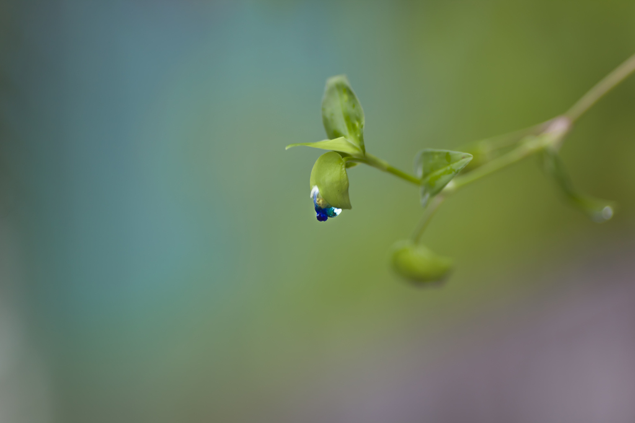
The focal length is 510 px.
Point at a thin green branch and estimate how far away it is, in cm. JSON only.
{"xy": [384, 167], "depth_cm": 17.4}
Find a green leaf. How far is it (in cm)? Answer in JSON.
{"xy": [343, 111], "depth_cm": 17.4}
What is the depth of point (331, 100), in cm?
17.8
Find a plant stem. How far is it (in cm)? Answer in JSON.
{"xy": [492, 166], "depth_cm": 20.8}
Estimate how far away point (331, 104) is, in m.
0.178
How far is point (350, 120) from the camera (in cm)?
17.0
